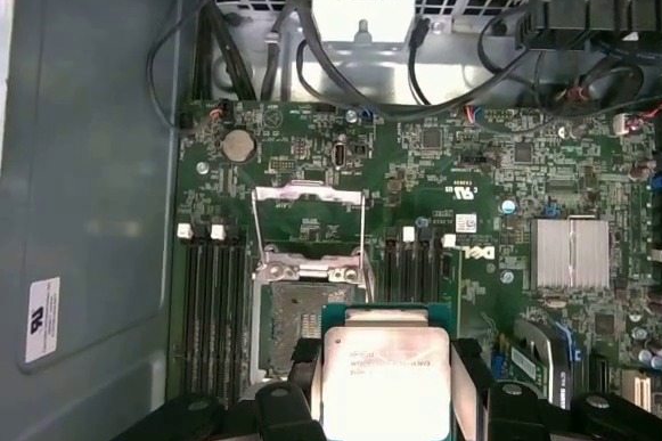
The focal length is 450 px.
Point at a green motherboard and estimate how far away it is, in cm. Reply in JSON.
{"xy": [495, 222], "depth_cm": 28.4}
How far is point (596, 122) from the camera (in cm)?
28.7
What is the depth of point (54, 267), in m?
0.180
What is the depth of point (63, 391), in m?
0.189
